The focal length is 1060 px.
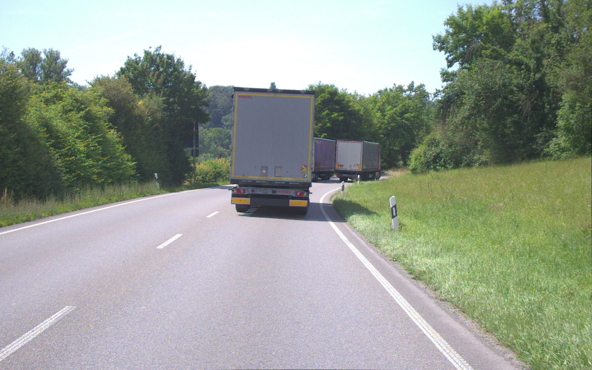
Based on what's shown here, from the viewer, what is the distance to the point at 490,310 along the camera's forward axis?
10420 millimetres

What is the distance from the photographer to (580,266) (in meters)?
15.4

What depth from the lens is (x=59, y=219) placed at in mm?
27166

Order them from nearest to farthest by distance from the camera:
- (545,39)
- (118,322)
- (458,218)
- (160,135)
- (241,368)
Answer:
(241,368) < (118,322) < (458,218) < (160,135) < (545,39)

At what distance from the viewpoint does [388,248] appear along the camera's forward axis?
20446mm

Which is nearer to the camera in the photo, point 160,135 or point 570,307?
point 570,307

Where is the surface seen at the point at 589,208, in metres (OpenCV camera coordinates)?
(6.40, 0.59, 22.91)

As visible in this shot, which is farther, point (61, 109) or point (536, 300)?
point (61, 109)

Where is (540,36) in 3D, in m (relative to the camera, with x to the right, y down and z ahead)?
(16.24, -9.48, 69.72)

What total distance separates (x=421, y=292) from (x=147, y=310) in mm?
3795

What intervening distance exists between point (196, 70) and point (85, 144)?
25.7m

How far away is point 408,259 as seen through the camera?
17412mm

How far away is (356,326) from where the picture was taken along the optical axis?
34.2 ft

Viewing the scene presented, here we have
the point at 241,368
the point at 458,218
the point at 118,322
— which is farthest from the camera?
the point at 458,218

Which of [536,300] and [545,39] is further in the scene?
[545,39]

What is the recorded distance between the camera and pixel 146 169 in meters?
55.8

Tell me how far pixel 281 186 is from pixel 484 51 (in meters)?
45.7

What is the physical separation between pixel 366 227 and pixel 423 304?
15.2m

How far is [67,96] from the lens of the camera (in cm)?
4725

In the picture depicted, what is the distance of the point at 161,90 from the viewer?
66.3m

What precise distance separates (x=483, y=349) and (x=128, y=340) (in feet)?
10.2

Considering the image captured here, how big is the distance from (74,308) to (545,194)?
69.0ft

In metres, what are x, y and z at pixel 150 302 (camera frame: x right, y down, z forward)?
(-1.60, 1.33, 11.71)
